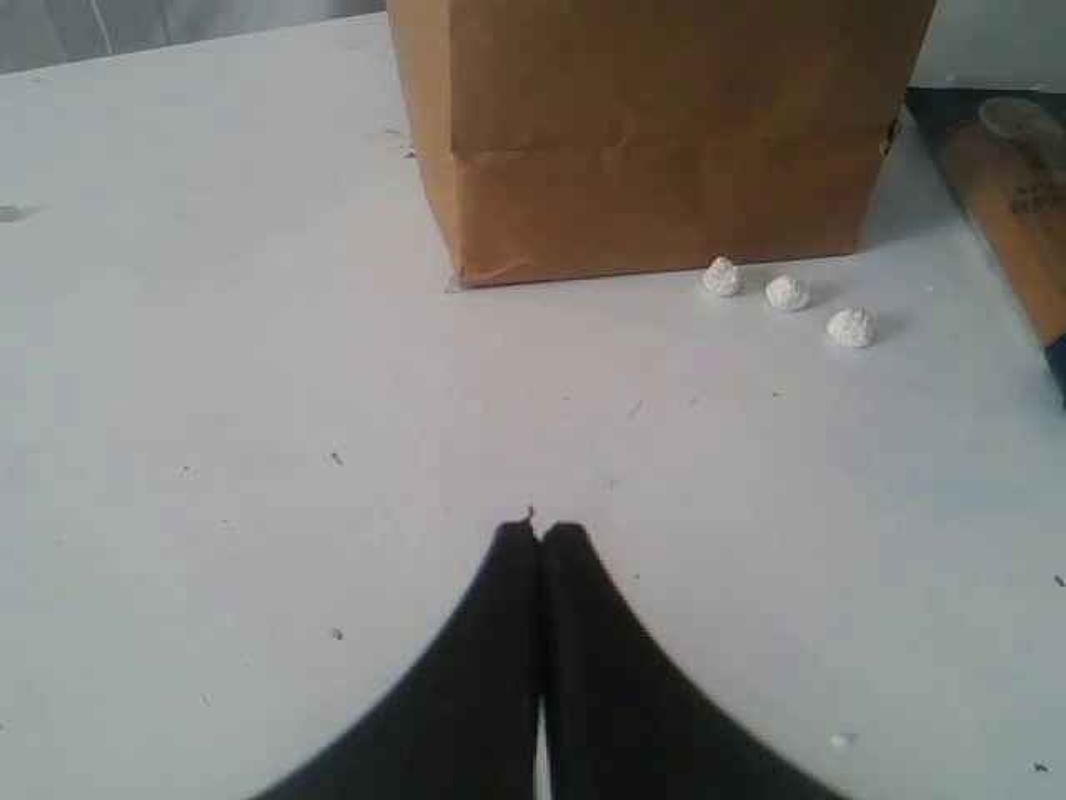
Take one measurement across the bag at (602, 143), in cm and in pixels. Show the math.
Real size ≈ 23.2 cm
Edges: (415, 143), (886, 143)
Apparent size = 886 − 415 = 471 px
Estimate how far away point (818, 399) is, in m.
0.356
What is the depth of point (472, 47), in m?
0.324
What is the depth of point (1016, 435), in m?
0.340
